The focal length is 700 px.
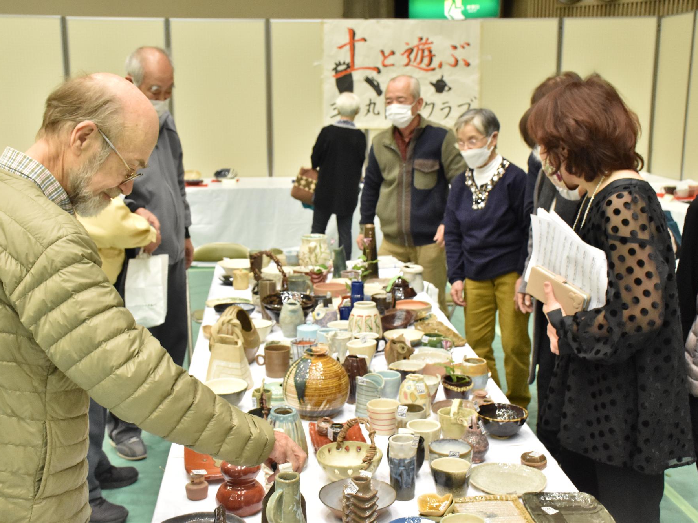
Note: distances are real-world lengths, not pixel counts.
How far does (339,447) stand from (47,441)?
2.26 feet

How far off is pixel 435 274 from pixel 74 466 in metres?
3.04

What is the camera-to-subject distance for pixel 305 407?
1.87 metres

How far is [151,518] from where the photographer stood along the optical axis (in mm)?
2639

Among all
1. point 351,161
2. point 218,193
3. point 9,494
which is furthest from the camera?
point 218,193

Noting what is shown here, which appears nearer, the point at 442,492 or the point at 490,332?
the point at 442,492

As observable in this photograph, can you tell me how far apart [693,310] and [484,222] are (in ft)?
4.98

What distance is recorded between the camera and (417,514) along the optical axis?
56.8 inches

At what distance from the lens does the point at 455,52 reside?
681cm

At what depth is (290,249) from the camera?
3.97 metres

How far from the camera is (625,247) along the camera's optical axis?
1653 millimetres

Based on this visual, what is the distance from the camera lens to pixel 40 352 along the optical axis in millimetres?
1119

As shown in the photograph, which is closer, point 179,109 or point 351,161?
point 351,161

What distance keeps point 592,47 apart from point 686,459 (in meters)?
5.94

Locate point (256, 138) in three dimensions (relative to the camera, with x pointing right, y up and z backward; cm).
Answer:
(-93, 124, -702)

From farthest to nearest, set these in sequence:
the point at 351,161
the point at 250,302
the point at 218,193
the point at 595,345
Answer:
the point at 218,193 → the point at 351,161 → the point at 250,302 → the point at 595,345

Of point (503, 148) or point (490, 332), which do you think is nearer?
point (490, 332)

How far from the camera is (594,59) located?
22.7 feet

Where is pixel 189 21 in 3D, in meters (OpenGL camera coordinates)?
(-1.53, 2.30, -6.68)

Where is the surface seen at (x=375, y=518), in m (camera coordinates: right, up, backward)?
(0.05, -0.50, -1.37)

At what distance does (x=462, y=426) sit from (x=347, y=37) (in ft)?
18.6

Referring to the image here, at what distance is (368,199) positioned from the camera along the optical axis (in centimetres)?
424

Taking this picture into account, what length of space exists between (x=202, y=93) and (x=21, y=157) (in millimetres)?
5925
